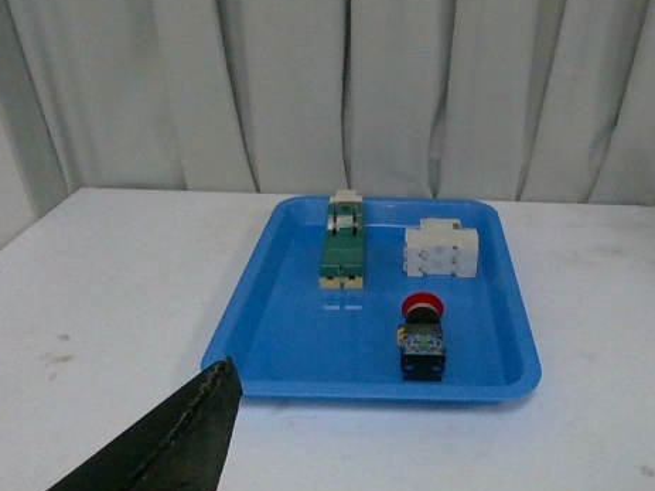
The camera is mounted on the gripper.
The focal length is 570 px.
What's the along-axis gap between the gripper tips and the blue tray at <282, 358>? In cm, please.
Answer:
29 cm
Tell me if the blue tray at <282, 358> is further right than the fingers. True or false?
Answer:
false
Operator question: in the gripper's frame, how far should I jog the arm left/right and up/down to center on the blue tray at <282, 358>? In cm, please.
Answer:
left by 12 cm, then down by 25 cm
